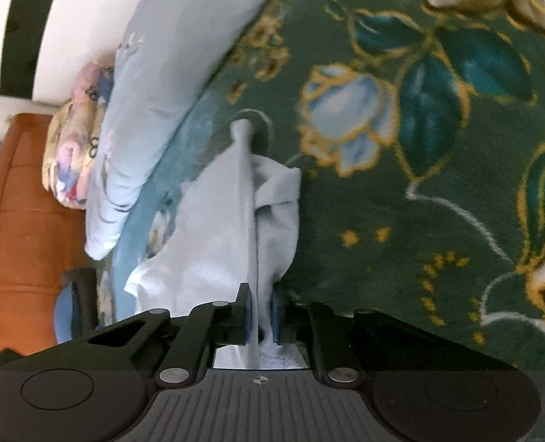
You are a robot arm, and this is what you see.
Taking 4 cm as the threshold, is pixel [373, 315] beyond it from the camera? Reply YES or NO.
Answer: YES.
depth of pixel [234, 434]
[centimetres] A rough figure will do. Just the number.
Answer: 4
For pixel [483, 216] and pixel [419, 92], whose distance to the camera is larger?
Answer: pixel [419, 92]
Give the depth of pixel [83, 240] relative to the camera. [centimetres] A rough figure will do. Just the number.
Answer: 108
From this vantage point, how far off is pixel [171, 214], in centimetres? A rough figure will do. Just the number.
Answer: 35
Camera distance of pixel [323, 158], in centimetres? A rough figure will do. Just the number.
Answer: 17
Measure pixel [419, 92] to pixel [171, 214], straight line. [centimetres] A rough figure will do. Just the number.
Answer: 31
